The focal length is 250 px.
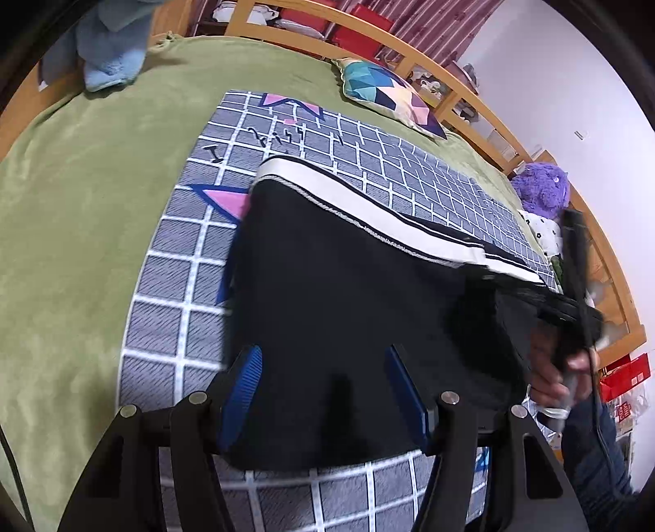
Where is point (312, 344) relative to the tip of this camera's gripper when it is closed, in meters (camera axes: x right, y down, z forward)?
(-0.007, 0.005, 0.034)

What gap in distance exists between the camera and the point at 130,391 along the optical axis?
0.111 metres

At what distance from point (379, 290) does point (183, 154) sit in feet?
0.825

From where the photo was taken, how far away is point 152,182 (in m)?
0.189

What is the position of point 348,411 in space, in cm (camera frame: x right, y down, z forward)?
(1.7, 8.5, 15.5)

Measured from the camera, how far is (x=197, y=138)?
0.242 m

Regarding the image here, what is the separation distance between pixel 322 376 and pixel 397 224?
0.570 ft

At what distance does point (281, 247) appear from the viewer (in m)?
0.181

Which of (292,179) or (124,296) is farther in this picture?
(292,179)

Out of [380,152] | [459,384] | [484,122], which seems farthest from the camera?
[484,122]

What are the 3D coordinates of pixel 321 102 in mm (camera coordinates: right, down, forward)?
(-4, -407, 457)

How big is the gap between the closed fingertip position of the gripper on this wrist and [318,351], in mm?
35

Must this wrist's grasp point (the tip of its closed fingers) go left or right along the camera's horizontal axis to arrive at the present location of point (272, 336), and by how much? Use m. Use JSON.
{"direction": "left", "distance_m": 0.032}

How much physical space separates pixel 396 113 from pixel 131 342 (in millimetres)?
764

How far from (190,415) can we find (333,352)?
0.382 ft

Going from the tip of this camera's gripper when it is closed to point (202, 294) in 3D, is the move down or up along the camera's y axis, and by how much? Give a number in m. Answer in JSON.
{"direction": "up", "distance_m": 0.028}

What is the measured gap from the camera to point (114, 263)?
143mm

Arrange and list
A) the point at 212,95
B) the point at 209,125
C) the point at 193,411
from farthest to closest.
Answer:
the point at 212,95
the point at 209,125
the point at 193,411

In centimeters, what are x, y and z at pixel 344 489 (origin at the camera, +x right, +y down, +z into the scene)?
(1.5, 14.3, 13.3)

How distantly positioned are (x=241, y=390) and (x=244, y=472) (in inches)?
3.24

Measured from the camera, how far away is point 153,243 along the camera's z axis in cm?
16.4

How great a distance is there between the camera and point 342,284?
19.6cm

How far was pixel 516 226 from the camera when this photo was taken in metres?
0.685

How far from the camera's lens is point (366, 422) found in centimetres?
15.6

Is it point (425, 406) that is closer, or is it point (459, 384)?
point (425, 406)

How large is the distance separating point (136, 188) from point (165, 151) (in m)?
0.068

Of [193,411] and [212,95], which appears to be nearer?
[193,411]
